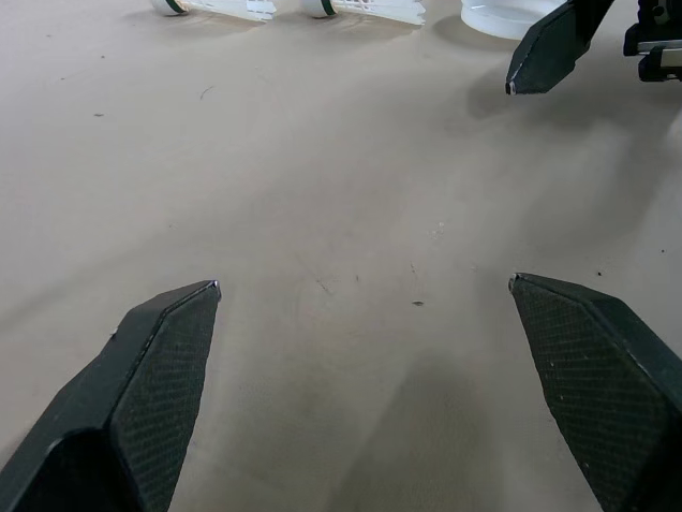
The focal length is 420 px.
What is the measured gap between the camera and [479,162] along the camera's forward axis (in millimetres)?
168

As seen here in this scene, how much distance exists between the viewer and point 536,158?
0.557 ft

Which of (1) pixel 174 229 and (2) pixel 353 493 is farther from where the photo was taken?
(1) pixel 174 229

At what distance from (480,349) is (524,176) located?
84mm

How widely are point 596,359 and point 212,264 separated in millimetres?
106

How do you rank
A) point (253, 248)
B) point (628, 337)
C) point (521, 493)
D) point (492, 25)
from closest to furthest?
point (628, 337), point (521, 493), point (253, 248), point (492, 25)

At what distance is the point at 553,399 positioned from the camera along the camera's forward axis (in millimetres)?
84

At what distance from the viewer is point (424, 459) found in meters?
0.093

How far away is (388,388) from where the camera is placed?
0.341ft

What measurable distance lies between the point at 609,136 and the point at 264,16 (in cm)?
23.9

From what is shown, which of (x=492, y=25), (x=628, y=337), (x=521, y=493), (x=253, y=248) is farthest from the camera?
(x=492, y=25)

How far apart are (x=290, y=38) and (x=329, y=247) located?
19.5 centimetres

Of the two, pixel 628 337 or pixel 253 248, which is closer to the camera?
pixel 628 337

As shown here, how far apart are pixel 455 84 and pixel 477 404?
6.83 inches

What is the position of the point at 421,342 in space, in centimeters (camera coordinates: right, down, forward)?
(2.1, 2.3, 11.2)

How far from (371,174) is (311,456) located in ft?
0.345

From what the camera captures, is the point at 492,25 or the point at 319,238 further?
the point at 492,25

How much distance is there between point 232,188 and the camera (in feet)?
0.524

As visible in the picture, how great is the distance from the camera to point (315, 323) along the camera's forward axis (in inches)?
4.61

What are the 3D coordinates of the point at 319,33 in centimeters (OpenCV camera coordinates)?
(-1.4, -14.6, 27.4)

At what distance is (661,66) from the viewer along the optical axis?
0.617 ft

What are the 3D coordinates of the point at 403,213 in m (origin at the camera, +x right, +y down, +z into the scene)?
(0.022, -0.015, 0.148)

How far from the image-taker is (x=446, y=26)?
0.925 feet
